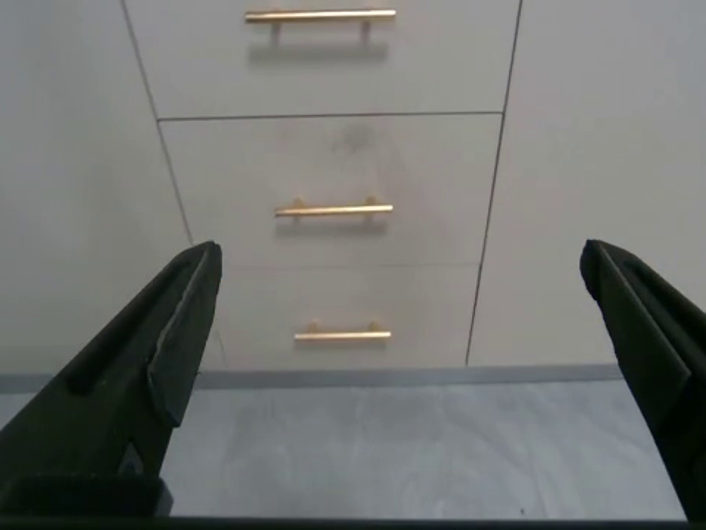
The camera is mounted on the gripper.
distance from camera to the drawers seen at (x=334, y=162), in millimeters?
596 mm
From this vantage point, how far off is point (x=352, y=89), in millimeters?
539 mm
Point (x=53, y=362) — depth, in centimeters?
86.2 cm
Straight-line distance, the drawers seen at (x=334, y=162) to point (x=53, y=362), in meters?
0.644 m
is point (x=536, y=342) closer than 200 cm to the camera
Yes
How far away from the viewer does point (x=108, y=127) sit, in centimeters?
57.0 cm
